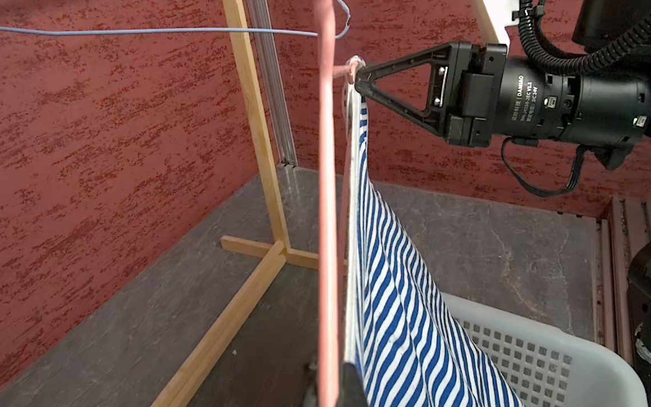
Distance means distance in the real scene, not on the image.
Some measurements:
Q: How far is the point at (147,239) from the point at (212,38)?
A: 39.9 cm
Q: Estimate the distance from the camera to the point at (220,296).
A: 63.8 cm
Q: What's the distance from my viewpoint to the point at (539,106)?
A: 25.6 cm
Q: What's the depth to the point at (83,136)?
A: 59.0 cm
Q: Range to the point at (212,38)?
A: 76.5 cm
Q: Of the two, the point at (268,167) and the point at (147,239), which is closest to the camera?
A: the point at (268,167)
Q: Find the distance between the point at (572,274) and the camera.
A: 57.2 cm
